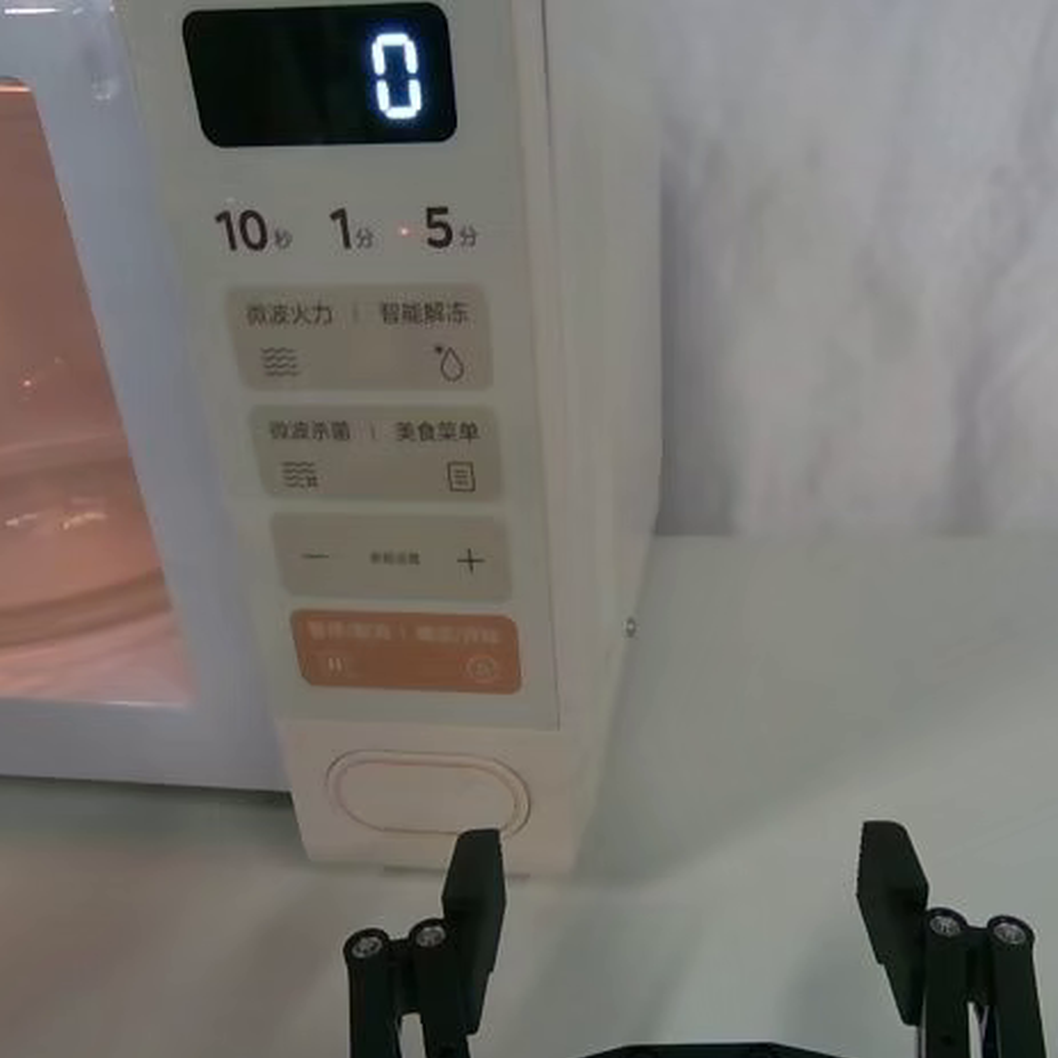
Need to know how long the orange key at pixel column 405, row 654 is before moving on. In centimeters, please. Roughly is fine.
~6cm
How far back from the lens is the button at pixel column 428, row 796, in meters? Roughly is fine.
~0.24m
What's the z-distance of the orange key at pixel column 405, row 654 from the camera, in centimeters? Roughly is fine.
~23cm
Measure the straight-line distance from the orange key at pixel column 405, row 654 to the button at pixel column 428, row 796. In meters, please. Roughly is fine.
~0.05m
